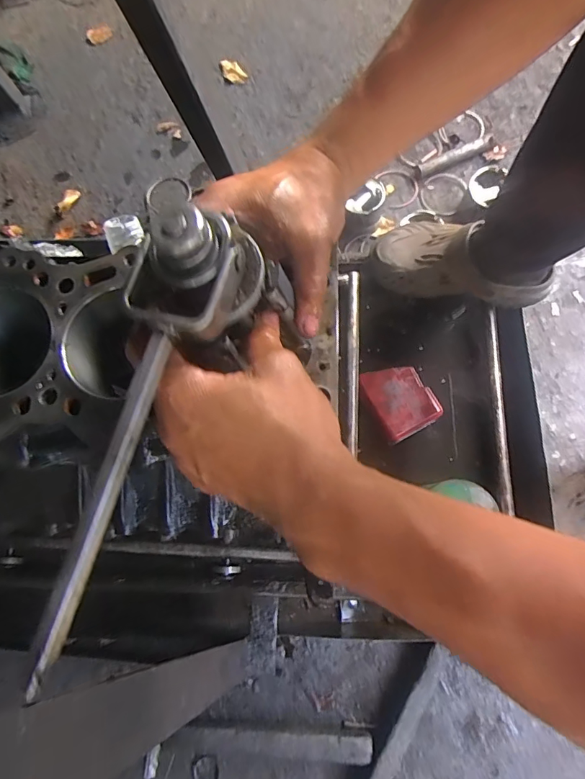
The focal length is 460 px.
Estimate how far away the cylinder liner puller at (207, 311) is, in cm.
22.6
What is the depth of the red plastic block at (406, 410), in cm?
83.3
